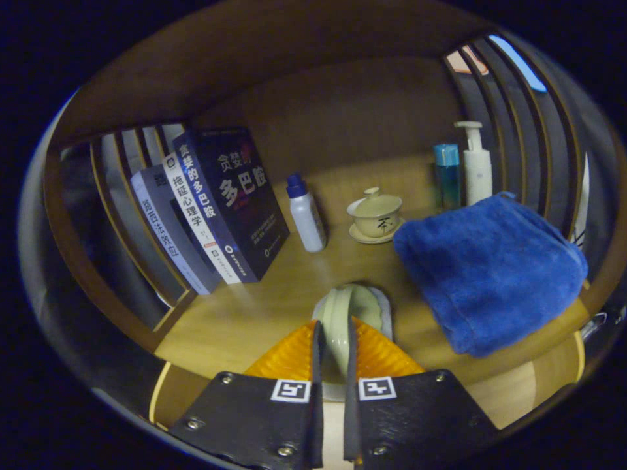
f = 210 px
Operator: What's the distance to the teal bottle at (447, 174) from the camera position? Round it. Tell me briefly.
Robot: The camera sees the teal bottle at (447, 174) at a depth of 10 in.
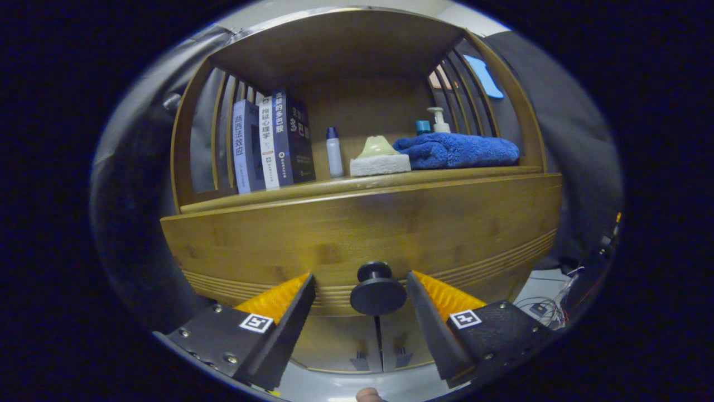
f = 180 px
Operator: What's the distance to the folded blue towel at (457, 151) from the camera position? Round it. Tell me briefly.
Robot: The camera sees the folded blue towel at (457, 151) at a depth of 7 in.
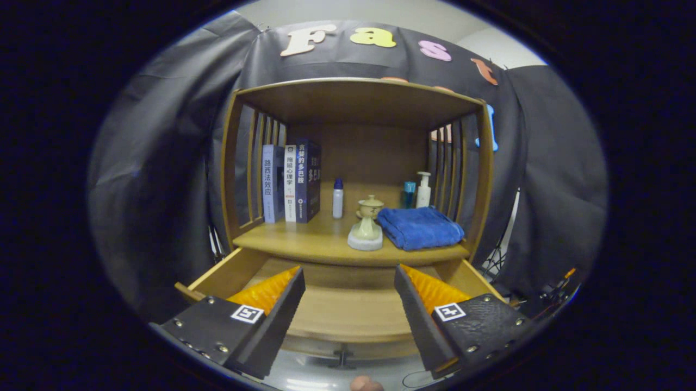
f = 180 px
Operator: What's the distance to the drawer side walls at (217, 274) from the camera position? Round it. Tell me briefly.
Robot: The camera sees the drawer side walls at (217, 274) at a depth of 9 in.
